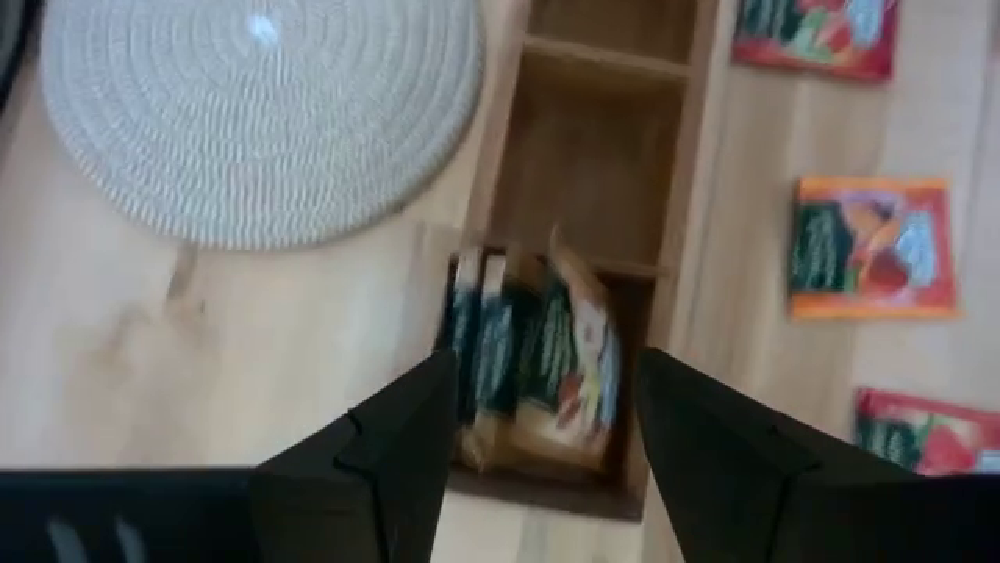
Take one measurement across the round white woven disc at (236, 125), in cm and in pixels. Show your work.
True size ~ 17.8 cm
Edges: (55, 125), (463, 125)
Size in pixels = 463 - 55 = 408 px
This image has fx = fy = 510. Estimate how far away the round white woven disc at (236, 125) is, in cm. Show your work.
Depth = focal length * true size / size in pixels = 510 * 17.8 / 408 = 22.2 cm
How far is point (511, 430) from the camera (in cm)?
14.9
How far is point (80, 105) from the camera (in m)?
0.221
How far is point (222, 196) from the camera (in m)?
0.219
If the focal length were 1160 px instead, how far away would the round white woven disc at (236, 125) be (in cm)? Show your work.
Depth = focal length * true size / size in pixels = 1160 * 17.8 / 408 = 50.6 cm
